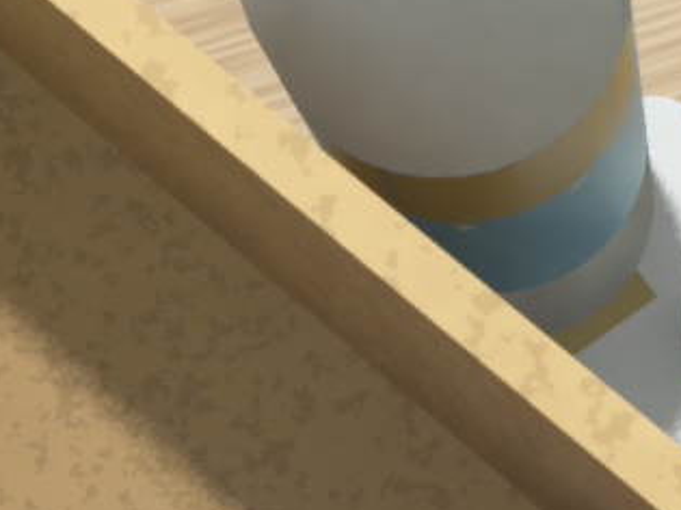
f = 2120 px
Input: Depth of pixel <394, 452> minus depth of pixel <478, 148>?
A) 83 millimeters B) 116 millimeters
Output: B)
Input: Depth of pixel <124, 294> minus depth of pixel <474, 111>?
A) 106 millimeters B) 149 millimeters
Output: B)
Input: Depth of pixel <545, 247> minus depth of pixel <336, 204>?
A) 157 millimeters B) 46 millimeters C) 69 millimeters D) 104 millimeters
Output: D)
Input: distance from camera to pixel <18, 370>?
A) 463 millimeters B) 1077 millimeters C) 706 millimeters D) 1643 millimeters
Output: A)
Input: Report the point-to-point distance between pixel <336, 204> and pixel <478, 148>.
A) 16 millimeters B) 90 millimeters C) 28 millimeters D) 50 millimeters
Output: D)
